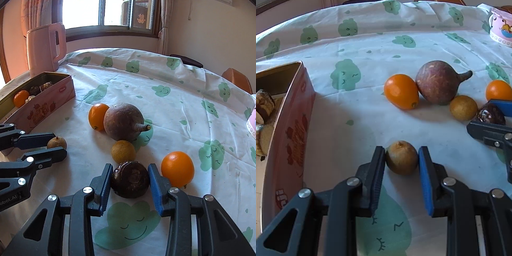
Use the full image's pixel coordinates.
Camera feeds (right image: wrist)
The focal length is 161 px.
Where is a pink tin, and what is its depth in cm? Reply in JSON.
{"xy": [293, 131], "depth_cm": 11.5}
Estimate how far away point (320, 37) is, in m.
0.29
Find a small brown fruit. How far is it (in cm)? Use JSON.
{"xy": [401, 161], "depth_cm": 10.9}
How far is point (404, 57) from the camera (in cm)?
24.8
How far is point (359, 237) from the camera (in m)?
0.08
